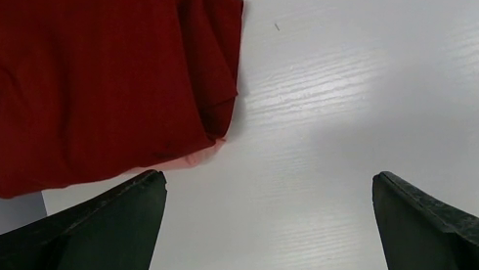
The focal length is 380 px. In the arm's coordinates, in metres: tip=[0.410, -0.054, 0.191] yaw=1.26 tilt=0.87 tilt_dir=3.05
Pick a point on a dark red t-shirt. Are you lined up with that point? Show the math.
Dark red t-shirt: pixel (84, 40)
Where the gripper would land if lowered straight down: (325, 143)
Gap right in the image ≈ -0.176 m
Gap up in the image ≈ 0.081 m
Image right, in the arm's axes = (cos(yaw), sin(yaw)) = (cos(1.26), sin(1.26)) = (0.306, 0.952)
Image up, in the arm's axes = (-sin(yaw), cos(yaw)) = (-0.952, 0.306)
Move = gap right × image right + gap up × image up = -0.176 × (0.306, 0.952) + 0.081 × (-0.952, 0.306) = (-0.131, -0.143) m
New position = tip + move = (0.410, -0.054) + (-0.131, -0.143) = (0.279, -0.197) m
Length of the move = √((-0.131)² + (-0.143)²) = 0.194 m
Lined up (within 0.02 m)? 0.194 ≥ 0.02, so no
